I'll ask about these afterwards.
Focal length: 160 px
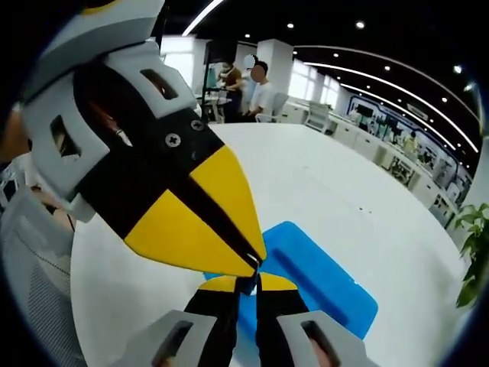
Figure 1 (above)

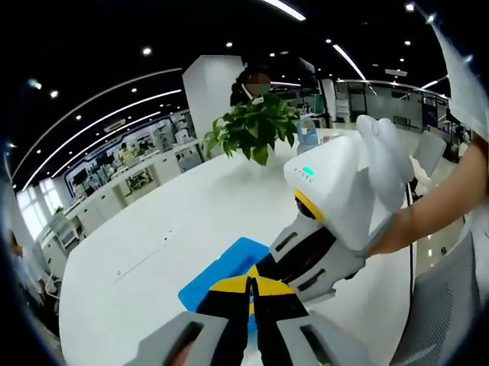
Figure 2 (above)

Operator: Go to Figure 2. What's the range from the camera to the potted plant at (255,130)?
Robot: 0.476 meters
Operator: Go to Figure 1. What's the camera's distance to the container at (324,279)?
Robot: 0.162 meters
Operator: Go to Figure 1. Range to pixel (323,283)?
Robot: 0.164 meters
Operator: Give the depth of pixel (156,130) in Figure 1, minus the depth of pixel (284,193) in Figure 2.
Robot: -0.468 meters
